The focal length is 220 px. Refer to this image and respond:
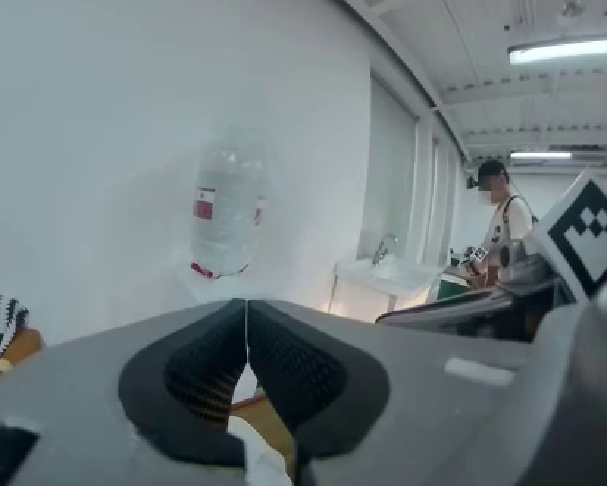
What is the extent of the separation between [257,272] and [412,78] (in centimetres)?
285.3

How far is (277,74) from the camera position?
3.067 feet

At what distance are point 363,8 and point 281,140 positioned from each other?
4.746ft

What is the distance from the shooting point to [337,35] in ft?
3.997

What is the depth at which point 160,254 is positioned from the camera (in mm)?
760

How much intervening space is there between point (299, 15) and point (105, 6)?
111.8 cm

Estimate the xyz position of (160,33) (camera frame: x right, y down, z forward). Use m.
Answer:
(-0.527, -0.827, 0.503)

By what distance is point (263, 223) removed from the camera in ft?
3.511

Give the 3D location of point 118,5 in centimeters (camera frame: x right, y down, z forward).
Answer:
(-66.8, -90.8, 33.9)

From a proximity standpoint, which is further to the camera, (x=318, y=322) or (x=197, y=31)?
(x=197, y=31)

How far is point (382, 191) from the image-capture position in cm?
225.0

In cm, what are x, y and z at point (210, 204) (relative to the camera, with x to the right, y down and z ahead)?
(-29.0, -11.5, 65.1)

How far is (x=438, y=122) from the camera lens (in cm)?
320.5

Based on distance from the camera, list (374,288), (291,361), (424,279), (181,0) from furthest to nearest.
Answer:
(424,279) → (374,288) → (181,0) → (291,361)

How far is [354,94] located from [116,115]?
5.138ft

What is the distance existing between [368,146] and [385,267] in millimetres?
1000

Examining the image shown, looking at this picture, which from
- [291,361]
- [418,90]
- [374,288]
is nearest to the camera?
[291,361]

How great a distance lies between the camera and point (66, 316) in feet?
1.794

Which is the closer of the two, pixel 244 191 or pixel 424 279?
pixel 244 191

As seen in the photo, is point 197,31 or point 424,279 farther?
point 424,279

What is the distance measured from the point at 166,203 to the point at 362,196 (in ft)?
4.529

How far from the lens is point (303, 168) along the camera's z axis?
1189mm

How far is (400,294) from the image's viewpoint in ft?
4.200
